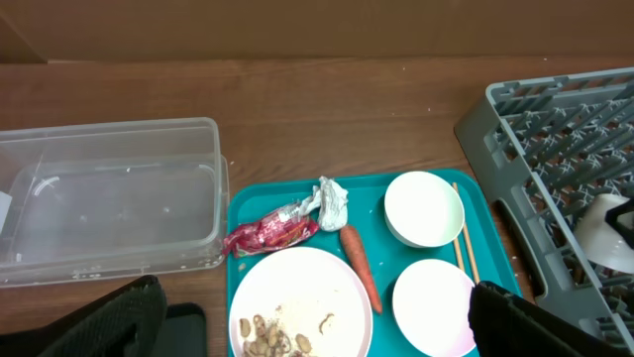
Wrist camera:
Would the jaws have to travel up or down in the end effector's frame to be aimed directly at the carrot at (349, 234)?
Down.

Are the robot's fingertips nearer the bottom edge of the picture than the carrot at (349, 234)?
Yes.

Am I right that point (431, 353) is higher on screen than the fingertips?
No.

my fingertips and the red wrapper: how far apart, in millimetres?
~377mm.

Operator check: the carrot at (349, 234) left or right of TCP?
Right.

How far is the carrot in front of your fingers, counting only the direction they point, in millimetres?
~316mm.

